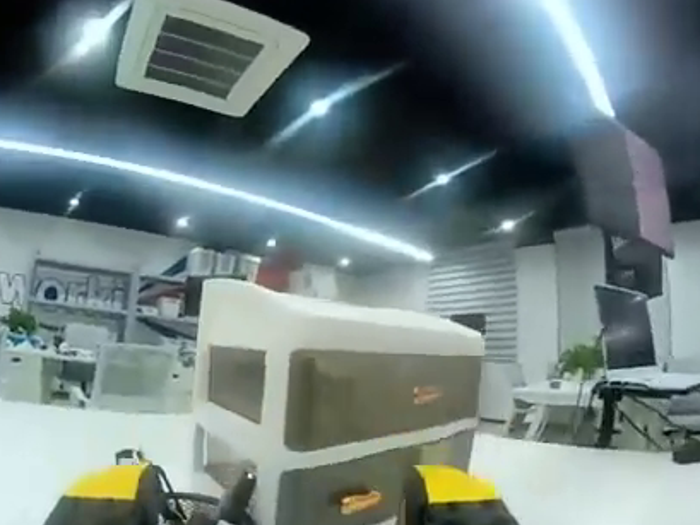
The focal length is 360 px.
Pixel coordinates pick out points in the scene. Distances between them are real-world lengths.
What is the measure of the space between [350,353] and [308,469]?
74 millimetres

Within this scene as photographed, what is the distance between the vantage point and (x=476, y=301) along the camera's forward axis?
4921 millimetres

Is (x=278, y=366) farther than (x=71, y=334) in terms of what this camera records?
No

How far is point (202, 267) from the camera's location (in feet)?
15.37

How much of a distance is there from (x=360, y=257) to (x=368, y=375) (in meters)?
5.76

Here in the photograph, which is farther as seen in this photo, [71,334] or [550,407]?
[71,334]

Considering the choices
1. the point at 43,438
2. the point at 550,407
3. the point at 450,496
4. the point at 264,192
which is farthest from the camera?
the point at 264,192

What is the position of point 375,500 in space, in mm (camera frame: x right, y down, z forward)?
(24, 158, 206)

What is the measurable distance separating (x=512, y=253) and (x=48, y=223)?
257.22 inches

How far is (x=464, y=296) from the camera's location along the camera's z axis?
16.589ft

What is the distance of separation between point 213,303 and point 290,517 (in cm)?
18.3

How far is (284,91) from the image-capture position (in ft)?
8.16

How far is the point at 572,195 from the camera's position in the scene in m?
3.69

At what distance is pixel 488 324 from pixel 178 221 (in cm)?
454.1

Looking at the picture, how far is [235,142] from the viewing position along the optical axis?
307.2 cm

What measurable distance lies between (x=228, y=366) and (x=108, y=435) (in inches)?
20.57

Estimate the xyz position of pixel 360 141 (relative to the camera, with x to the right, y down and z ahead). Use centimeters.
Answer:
(12.1, -109.3, 313.8)

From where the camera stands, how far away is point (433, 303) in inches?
209.08

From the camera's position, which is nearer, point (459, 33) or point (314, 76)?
point (459, 33)

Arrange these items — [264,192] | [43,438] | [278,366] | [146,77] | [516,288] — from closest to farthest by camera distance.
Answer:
[278,366] → [43,438] → [146,77] → [264,192] → [516,288]

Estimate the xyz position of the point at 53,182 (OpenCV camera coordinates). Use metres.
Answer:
(-3.556, -1.123, 3.268)

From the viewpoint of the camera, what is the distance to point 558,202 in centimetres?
389.4

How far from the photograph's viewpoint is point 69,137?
253.5 cm
